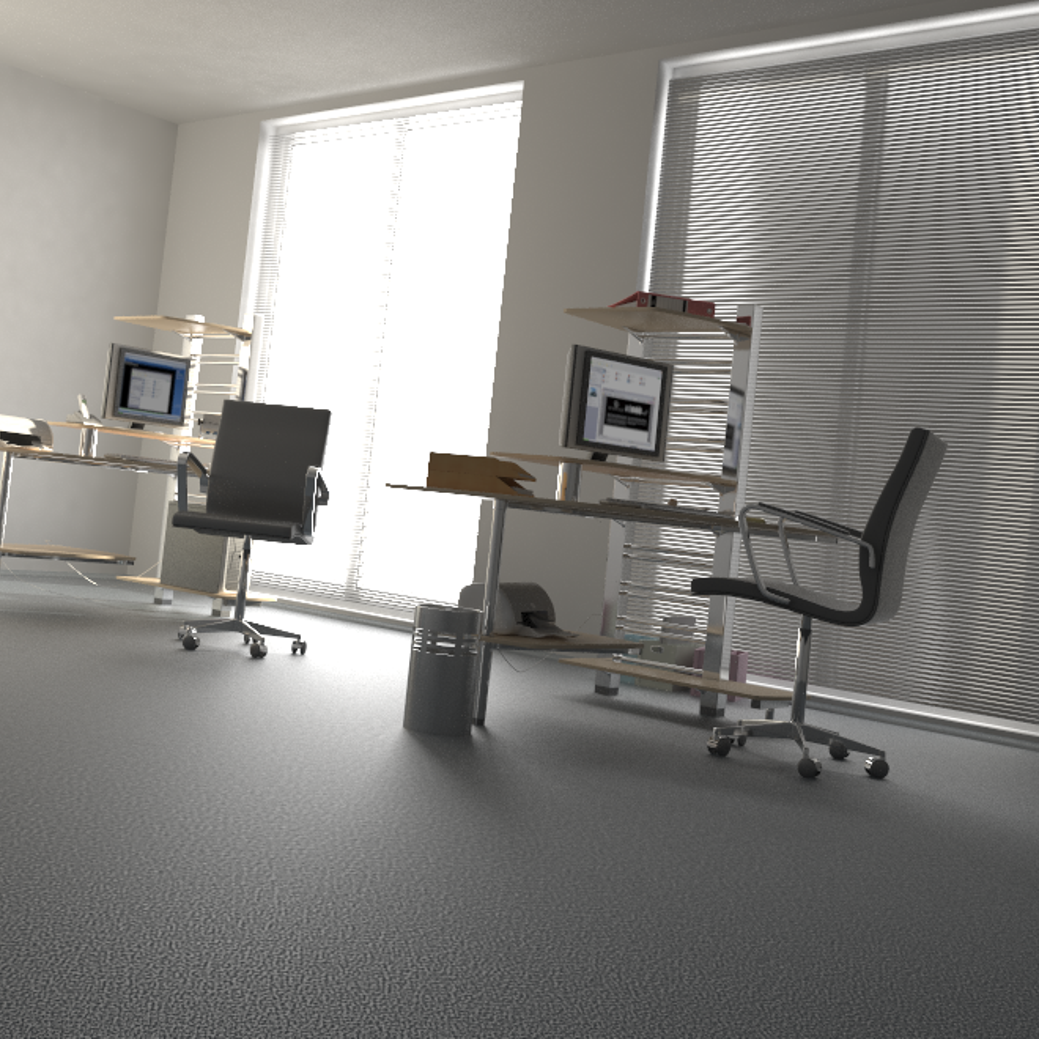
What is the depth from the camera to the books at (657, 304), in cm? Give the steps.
Edge pixels: (611, 304), (714, 316)
True size parallel to the image plane ≈ 39.5 cm
Size in the image = √((714 - 611)² + (316 - 304)²) = 104 px
Focal length ≈ 1400 px
Distance = focal length · true size / size in the image = 1400 · 39.5 / 104 = 531.7 cm
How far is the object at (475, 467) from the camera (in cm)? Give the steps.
Edge pixels: (428, 479), (536, 479)
True size parallel to the image plane ≈ 35.8 cm
Size in the image = 536 - 428 = 108 px
Distance = focal length · true size / size in the image = 1400 · 35.8 / 108 = 464.1 cm
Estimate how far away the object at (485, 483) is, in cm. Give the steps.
Edge pixels: (426, 485), (530, 491)
True size parallel to the image plane ≈ 34.7 cm
Size in the image = √((530 - 426)² + (491 - 485)²) = 104 px
Distance = focal length · true size / size in the image = 1400 · 34.7 / 104 = 467.1 cm
